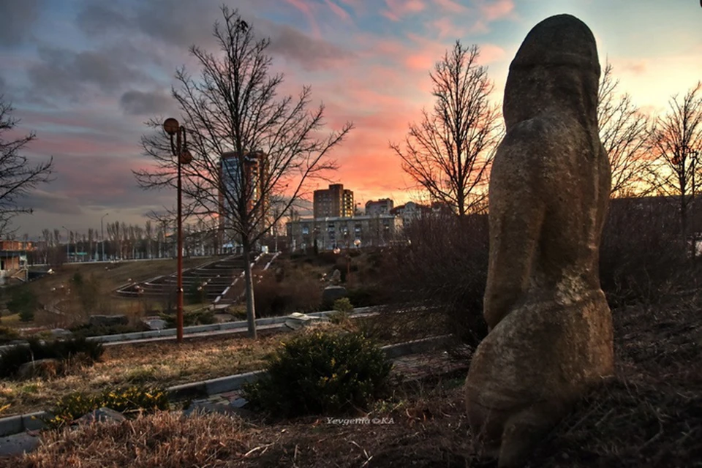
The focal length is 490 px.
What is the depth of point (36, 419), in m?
6.453
